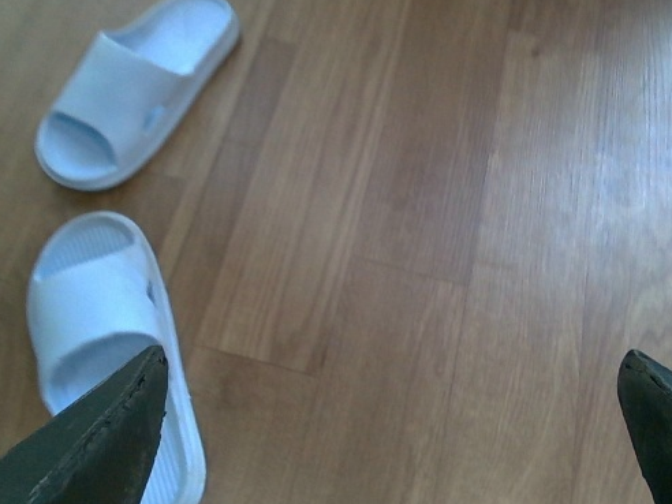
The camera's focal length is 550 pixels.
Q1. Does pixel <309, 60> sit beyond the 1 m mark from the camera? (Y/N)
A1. N.

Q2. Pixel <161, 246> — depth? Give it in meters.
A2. 0.478 m.

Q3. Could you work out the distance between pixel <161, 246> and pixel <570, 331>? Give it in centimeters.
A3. 36.8 cm.

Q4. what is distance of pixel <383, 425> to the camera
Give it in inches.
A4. 17.4 in.

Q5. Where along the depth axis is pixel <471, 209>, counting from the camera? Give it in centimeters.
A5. 51.5 cm.

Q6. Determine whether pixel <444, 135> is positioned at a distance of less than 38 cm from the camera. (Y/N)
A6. N.

